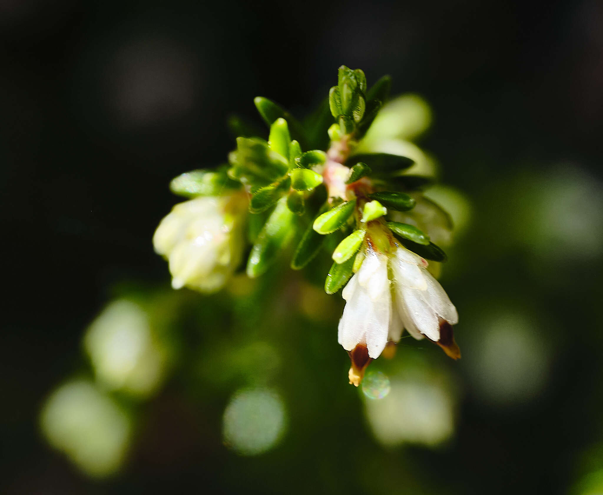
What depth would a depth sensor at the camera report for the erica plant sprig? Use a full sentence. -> Relative to the camera, the erica plant sprig sits at a depth of 3.2 cm.
